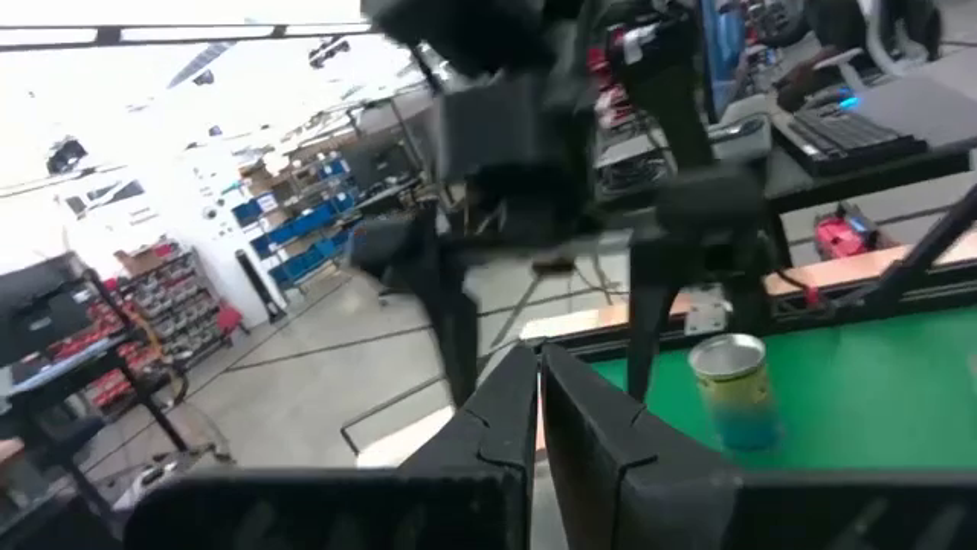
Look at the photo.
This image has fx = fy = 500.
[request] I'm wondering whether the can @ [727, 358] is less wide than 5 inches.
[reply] yes
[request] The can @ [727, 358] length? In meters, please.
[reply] 0.11 meters
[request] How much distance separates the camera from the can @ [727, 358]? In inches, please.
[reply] 19 inches
